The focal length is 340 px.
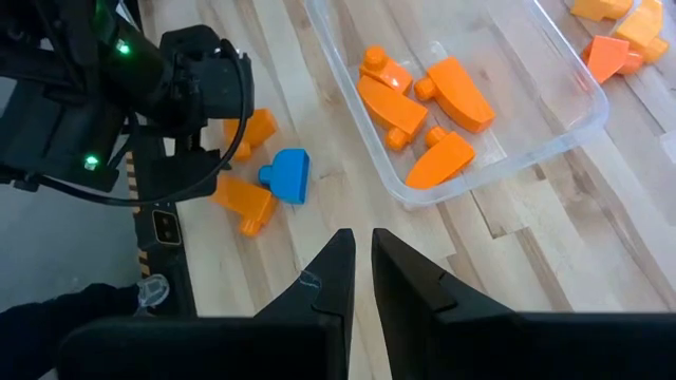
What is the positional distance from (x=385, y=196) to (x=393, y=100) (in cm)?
11.7

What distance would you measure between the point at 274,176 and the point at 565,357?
0.396 meters

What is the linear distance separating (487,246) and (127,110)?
38.0cm

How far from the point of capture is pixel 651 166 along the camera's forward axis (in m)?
0.386

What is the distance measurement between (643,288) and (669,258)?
44 mm

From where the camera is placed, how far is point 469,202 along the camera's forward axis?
406mm

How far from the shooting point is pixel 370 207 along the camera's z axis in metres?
0.421

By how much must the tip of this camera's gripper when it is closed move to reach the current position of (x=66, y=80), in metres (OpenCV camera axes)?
(-0.178, -0.084, 0.100)

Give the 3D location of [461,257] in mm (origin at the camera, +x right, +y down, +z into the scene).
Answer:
(142, 80, 390)

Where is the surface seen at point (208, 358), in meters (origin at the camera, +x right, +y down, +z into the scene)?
(-0.013, 0.017, 0.034)

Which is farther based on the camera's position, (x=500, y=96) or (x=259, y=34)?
(x=259, y=34)

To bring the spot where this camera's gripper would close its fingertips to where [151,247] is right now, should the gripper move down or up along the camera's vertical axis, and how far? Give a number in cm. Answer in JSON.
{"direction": "down", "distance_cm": 5.1}

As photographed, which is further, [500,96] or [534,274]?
[500,96]

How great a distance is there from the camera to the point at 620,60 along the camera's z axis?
1.286 feet

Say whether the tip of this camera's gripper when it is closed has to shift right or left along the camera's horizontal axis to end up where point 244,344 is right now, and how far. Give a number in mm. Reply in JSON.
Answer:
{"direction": "left", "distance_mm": 20}

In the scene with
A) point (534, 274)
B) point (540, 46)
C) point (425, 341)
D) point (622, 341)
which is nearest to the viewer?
point (622, 341)

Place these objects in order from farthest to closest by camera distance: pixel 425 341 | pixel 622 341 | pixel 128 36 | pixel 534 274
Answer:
pixel 534 274 → pixel 128 36 → pixel 425 341 → pixel 622 341

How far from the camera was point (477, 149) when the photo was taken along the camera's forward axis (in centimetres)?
42.1

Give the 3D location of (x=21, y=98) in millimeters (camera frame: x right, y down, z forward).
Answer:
(-197, -55, 212)

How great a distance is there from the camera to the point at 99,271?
54.30 inches

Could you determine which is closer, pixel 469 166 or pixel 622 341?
pixel 622 341

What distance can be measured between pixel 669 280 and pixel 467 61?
33.2 cm

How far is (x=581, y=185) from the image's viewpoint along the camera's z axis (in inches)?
15.41

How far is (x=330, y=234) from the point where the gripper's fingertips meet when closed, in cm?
31.3

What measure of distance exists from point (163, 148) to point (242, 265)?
21.0cm

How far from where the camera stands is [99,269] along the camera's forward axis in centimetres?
138.2

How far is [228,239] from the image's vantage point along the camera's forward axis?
43.7 centimetres
